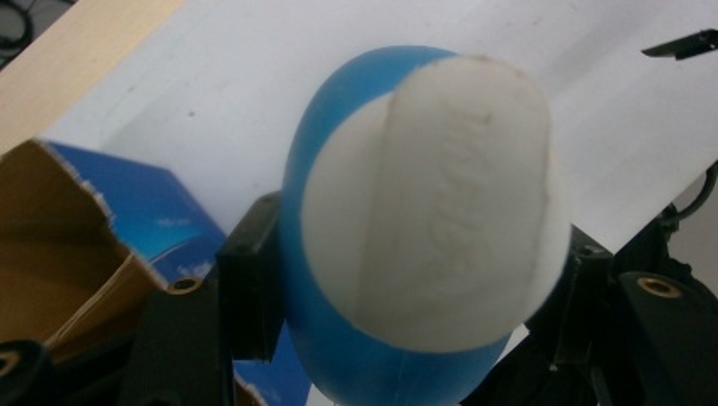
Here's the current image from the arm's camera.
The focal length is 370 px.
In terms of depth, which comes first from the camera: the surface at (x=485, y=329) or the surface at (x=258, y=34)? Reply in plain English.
That's the surface at (x=485, y=329).

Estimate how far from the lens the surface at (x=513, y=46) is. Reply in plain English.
That's 38.5 cm.

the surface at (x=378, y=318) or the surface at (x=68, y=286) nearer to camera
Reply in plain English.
It looks like the surface at (x=378, y=318) is nearer.

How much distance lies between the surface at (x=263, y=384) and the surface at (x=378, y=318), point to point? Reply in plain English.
About 21.3 cm.

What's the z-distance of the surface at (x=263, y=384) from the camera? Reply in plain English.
The depth is 24.1 cm.

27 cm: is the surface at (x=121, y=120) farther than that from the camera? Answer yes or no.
Yes.

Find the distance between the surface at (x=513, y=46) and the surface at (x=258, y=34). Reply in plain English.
I'd say 26.9 cm.

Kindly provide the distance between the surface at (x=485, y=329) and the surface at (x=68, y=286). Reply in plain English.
About 34.7 cm, straight-line.

